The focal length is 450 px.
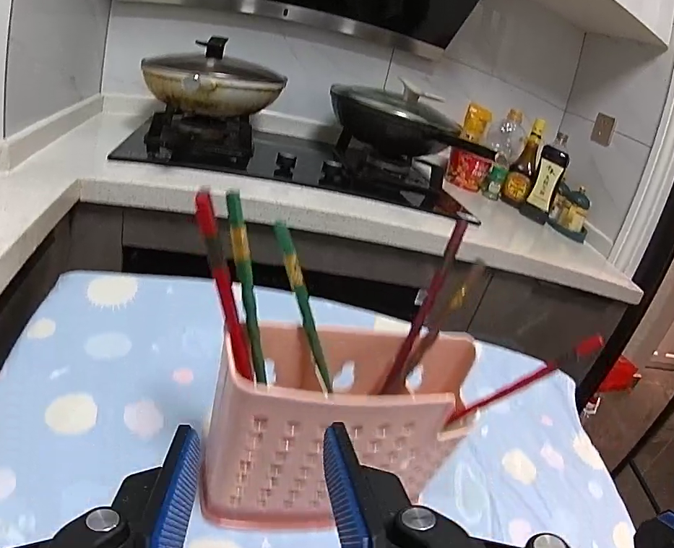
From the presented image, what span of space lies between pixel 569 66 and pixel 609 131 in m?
0.30

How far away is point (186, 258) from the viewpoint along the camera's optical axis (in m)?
0.74

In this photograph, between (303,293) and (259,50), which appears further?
(259,50)

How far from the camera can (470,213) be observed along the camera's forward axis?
95.7 centimetres

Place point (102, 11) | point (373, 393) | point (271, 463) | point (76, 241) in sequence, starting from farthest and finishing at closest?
point (102, 11) > point (76, 241) > point (373, 393) > point (271, 463)

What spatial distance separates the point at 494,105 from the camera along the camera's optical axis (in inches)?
51.25

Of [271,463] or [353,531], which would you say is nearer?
[353,531]

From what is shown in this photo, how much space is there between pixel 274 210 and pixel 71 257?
0.36 m

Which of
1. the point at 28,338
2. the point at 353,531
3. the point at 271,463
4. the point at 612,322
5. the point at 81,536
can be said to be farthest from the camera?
the point at 612,322

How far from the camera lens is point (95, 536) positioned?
0.06 m

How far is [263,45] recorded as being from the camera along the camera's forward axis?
3.594 ft

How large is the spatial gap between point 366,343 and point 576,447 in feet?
1.24

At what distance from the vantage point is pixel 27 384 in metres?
0.32

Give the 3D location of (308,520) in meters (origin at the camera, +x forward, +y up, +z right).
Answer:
(0.296, -0.183, -0.016)

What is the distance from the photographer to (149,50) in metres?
1.03

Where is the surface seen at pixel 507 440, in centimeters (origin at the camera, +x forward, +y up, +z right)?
(45.5, -18.1, 20.0)

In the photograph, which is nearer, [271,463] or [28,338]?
[271,463]

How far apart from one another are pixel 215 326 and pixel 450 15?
1.02 m

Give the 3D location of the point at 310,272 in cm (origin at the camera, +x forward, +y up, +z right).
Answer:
(79.9, 0.2, -4.8)

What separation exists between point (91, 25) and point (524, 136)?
1237 millimetres

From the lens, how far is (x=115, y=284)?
47.3 centimetres

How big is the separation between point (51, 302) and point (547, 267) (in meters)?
0.90

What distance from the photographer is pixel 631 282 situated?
1.03 meters
